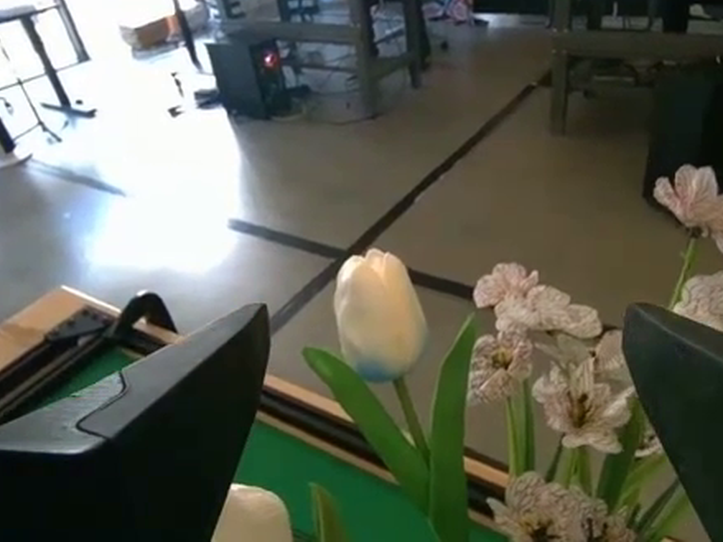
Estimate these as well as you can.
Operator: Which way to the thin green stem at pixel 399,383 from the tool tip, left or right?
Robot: Relative to my fingers, the thin green stem at pixel 399,383 is on my left.
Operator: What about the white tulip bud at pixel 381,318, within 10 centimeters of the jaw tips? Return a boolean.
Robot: true
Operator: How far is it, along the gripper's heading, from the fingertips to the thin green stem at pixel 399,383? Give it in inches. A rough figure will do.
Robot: The thin green stem at pixel 399,383 lies ahead of the gripper tips, along the gripper axis, by 3 inches.
